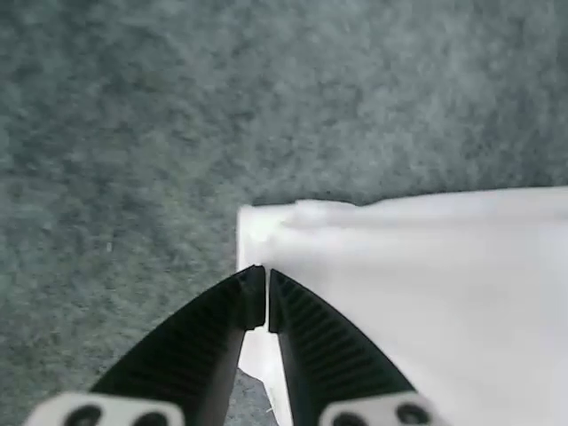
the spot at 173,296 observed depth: 0.156 m
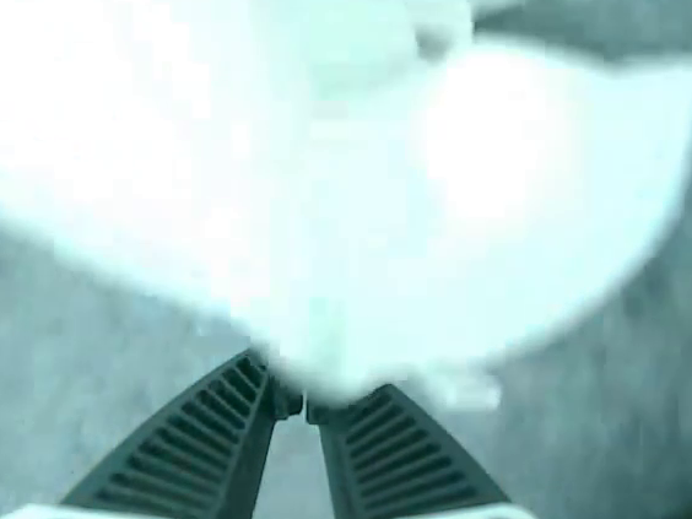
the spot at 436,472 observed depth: 0.089 m
